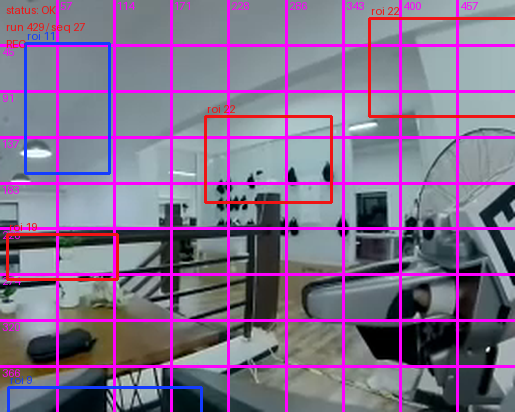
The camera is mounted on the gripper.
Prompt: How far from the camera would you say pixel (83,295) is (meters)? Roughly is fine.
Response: About 0.9 m.

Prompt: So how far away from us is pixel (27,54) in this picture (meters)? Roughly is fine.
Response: Close to 2.3 m.

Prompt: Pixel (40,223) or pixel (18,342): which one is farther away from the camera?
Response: Pixel (40,223) is further away.

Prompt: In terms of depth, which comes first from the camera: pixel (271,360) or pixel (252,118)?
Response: Pixel (271,360) is closest.

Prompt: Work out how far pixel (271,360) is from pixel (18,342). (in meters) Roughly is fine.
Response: I get 1.8 m.

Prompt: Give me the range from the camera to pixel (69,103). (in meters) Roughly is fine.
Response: The depth is 3.5 m.

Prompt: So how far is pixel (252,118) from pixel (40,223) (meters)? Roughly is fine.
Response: The distance is about 4.8 m.

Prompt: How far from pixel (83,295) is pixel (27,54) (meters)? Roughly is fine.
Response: About 3.3 m.

